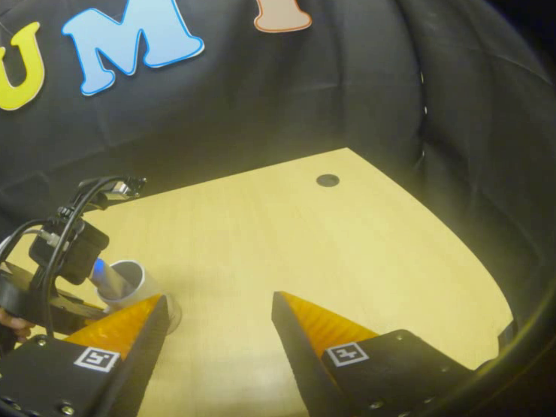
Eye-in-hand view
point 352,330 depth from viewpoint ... 105 millimeters.
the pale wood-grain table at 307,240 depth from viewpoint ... 405 millimeters.
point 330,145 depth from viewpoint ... 654 millimeters.
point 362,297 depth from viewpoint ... 299 millimeters.
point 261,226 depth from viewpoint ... 451 millimeters.
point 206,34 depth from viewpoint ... 397 millimeters.
